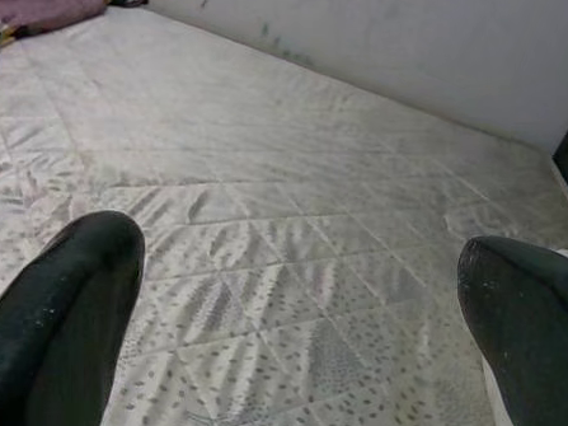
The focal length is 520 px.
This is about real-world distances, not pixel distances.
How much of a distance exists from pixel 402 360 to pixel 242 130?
1.724 feet

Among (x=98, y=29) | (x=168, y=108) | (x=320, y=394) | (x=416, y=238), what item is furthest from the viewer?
(x=98, y=29)

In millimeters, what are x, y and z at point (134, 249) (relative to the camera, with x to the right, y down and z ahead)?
(-29, 7, 98)

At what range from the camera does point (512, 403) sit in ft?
0.283

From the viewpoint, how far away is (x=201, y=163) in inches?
31.74

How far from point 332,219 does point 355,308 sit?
0.616ft

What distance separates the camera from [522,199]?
1057 mm

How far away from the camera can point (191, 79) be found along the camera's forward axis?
1074 millimetres

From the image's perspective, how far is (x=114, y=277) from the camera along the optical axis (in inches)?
3.40

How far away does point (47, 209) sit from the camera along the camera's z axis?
613 millimetres

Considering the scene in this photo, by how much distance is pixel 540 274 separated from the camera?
7.7 cm

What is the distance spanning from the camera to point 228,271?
2.017 feet

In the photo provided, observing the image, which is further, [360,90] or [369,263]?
[360,90]

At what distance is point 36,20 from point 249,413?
36.96 inches

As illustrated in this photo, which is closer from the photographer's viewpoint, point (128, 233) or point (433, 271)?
point (128, 233)

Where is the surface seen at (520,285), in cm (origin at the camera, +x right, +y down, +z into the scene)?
(3.6, 1.1, 8.1)

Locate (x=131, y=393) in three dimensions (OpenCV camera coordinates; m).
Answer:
(-0.133, 0.157, 0.444)

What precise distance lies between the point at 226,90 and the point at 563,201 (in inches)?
29.31

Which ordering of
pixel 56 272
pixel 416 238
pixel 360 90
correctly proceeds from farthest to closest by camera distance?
pixel 360 90 → pixel 416 238 → pixel 56 272

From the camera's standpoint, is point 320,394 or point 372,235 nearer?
point 320,394

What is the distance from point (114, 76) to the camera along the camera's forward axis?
97.9 centimetres

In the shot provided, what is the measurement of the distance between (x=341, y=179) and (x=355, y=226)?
0.457ft

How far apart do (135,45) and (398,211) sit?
70.3cm
